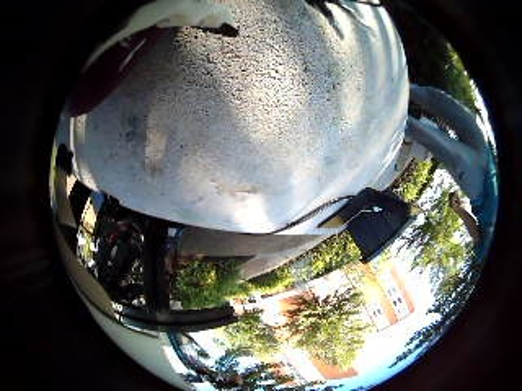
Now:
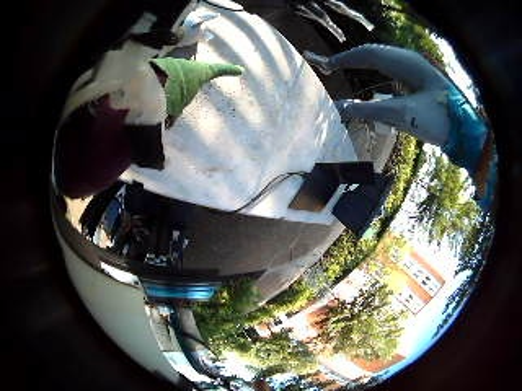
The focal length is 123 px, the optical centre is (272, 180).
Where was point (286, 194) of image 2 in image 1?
[322, 215]
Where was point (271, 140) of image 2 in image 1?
[351, 155]
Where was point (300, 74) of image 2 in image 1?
[403, 76]
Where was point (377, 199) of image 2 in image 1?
[396, 229]
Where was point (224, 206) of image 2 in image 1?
[248, 231]
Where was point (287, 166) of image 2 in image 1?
[344, 190]
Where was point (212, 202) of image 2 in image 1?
[234, 228]
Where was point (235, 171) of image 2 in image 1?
[285, 194]
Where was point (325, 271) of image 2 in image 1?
[309, 264]
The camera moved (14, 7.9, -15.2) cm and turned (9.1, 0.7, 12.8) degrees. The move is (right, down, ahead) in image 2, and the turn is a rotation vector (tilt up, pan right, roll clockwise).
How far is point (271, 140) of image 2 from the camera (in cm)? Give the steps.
Same point in image 1: (351, 155)
Lens distortion: too large to triangulate
Depth by eye ≈ 37.4 cm
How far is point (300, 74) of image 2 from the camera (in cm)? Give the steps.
Same point in image 1: (403, 76)
Lens distortion: too large to triangulate
Depth by eye ≈ 31.2 cm
